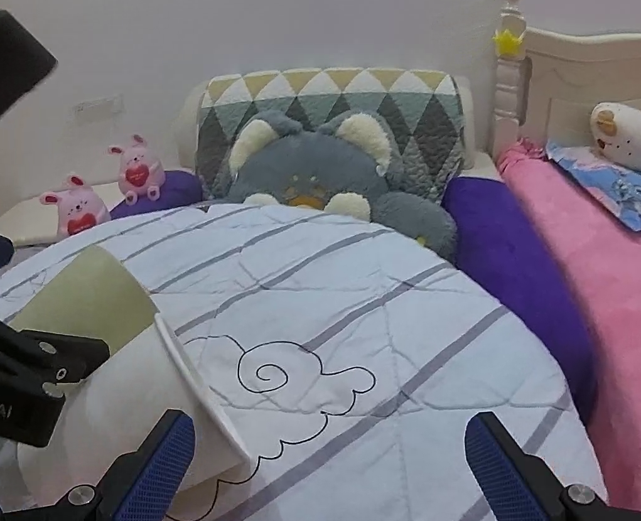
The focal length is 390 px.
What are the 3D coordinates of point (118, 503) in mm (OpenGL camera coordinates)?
(-44, -49, -62)

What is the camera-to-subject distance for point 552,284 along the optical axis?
1.593 ft

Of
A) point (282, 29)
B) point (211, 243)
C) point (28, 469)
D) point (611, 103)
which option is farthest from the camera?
point (282, 29)

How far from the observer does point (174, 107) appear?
1120 mm

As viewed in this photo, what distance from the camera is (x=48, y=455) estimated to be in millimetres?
112

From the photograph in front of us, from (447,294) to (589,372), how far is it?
1.010 ft

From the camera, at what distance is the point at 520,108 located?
0.931m

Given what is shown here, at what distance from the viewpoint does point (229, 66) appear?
1030 millimetres

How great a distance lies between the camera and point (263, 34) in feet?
3.157

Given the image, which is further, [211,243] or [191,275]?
[211,243]

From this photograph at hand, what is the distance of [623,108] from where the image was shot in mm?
708

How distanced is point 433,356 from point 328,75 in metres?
0.895

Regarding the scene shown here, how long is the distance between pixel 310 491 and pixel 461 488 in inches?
2.56

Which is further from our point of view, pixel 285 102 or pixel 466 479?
pixel 285 102

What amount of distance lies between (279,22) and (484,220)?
0.776 metres

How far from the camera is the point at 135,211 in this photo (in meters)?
0.765

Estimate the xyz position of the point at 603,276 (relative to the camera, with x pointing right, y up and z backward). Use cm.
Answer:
(45.4, -0.9, -50.3)

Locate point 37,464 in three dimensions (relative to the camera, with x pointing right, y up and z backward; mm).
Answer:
(-117, -77, -110)

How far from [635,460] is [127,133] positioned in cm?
152.4

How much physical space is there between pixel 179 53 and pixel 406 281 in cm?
111.6

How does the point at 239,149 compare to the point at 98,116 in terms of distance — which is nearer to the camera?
the point at 239,149

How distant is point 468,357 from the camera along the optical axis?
19.9cm

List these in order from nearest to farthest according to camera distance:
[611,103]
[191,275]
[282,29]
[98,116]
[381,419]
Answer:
[381,419] < [191,275] < [611,103] < [282,29] < [98,116]
